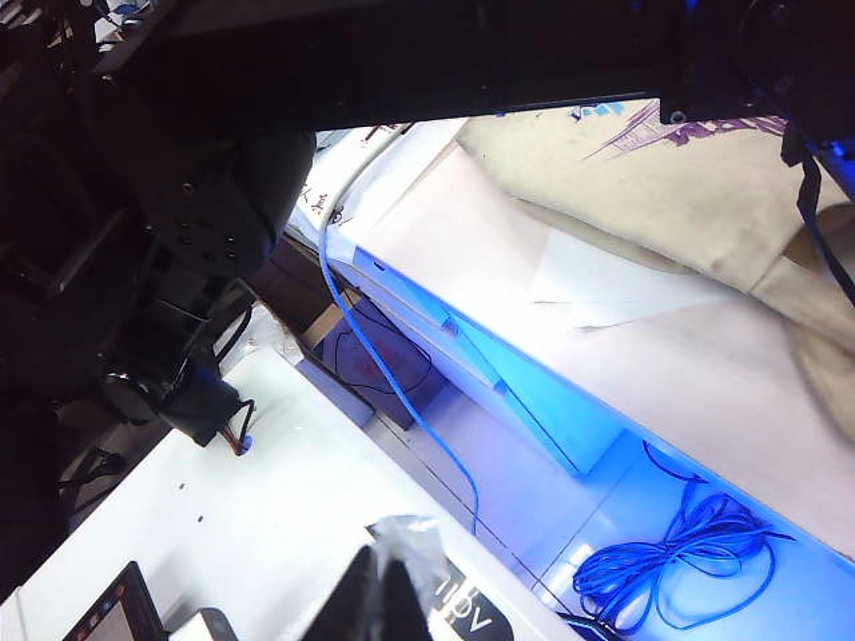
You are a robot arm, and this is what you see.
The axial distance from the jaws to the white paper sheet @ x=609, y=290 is 33.8 centimeters.
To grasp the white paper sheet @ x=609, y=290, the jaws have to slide right.
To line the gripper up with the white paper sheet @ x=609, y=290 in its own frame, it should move 13.2 centimeters right and 13.7 centimeters down.
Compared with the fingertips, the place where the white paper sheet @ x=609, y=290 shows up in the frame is higher.
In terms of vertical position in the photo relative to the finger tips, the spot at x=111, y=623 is further down.
